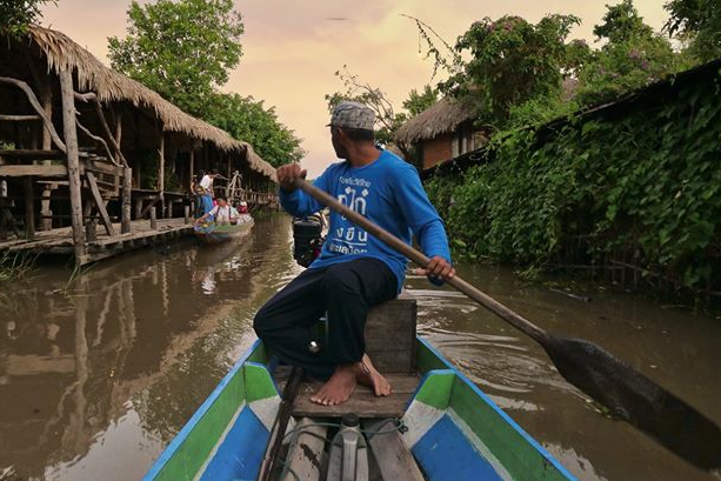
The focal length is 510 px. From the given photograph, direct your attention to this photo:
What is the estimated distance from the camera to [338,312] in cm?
228

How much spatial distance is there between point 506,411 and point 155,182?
1548 cm

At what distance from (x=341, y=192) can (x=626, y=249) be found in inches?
176

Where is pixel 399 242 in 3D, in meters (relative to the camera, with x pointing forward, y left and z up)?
(2.48, -0.18, -0.01)

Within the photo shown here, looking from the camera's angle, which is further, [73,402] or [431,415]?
[73,402]

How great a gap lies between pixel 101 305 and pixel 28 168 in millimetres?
2690

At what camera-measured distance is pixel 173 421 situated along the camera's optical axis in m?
2.69

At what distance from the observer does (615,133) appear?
5.62m

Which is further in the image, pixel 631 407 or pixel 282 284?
pixel 282 284

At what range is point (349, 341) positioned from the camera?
232cm

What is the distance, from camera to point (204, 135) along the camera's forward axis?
12534mm

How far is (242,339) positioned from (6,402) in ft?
6.02

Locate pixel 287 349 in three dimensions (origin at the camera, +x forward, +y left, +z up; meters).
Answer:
(2.58, 0.38, -0.56)

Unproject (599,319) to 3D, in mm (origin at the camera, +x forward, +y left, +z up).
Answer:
(4950, -2218, -741)

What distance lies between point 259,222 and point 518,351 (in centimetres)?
1957

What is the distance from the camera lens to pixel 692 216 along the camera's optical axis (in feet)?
14.4

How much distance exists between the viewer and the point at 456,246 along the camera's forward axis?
32.4 ft

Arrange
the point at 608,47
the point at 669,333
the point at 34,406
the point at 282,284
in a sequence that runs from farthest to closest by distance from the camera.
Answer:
the point at 608,47, the point at 282,284, the point at 669,333, the point at 34,406

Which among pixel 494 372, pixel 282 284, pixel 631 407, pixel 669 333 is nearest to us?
pixel 631 407

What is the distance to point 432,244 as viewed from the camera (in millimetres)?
2489

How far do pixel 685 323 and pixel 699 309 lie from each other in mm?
350

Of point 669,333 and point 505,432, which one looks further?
point 669,333

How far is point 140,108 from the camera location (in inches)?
389
